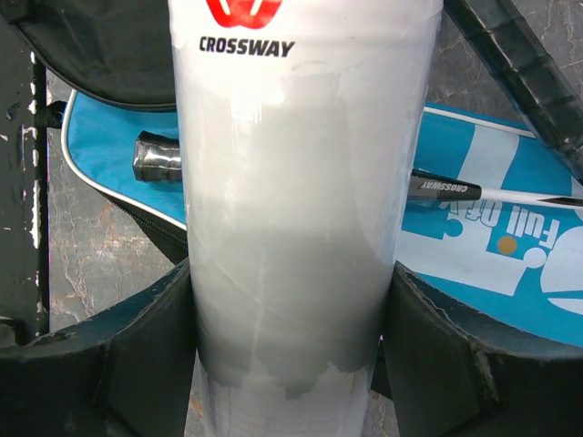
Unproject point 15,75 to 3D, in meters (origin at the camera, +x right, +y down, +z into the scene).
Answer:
(-0.185, -0.096, 0.264)

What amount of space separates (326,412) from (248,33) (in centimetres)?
10.3

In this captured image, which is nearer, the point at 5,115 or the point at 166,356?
the point at 166,356

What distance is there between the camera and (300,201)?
8.4 cm

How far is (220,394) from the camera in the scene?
11.9cm

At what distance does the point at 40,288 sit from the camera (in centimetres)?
27.4

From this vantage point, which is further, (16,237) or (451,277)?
(16,237)

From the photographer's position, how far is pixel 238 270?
95mm

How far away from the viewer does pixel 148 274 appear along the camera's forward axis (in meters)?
0.269

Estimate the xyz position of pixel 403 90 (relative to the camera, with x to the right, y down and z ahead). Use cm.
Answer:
(2.3, -2.6, 8.1)

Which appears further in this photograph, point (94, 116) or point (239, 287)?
point (94, 116)

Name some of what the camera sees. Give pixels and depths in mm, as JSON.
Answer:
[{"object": "long white tube", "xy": [304, 164], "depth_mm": 80}]

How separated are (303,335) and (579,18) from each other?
27.4 cm

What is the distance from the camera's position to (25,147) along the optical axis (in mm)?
267

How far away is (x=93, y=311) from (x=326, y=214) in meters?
0.246

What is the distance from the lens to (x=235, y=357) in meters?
0.108

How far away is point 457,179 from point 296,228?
0.171 metres

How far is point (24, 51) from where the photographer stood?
0.262m
